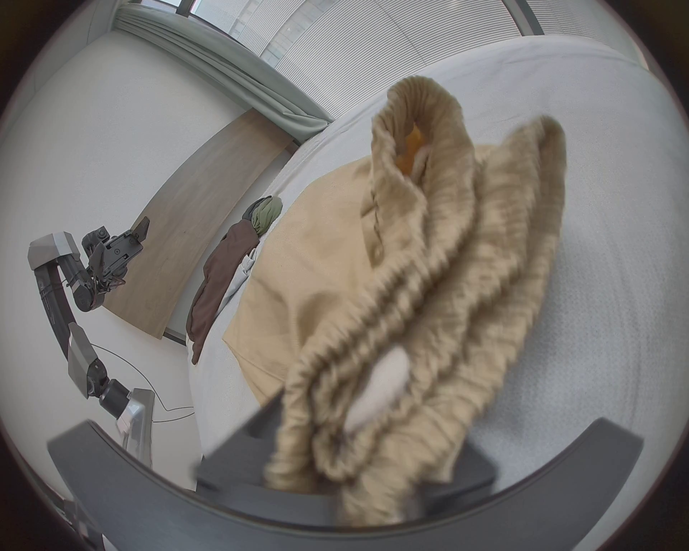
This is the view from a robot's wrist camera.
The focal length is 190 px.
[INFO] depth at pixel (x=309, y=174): 433mm
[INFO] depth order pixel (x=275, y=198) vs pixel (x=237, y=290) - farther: pixel (x=275, y=198)
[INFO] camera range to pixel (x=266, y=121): 1004mm
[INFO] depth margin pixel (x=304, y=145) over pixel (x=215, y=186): 161mm
